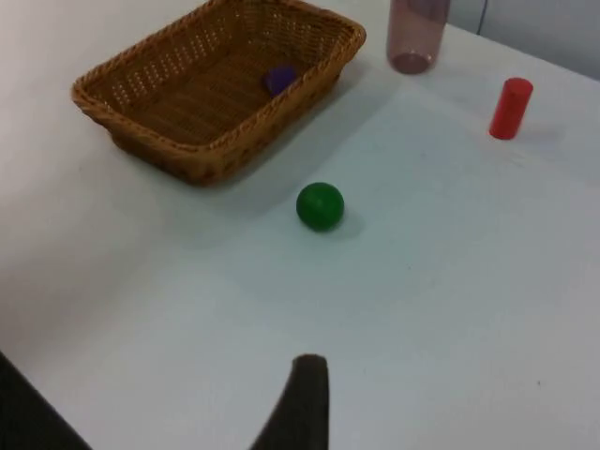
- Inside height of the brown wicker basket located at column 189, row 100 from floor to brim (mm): 59
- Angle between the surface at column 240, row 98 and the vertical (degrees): 90
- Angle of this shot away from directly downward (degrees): 43
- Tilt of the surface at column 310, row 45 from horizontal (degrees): 73
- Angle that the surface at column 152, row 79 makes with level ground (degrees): 74
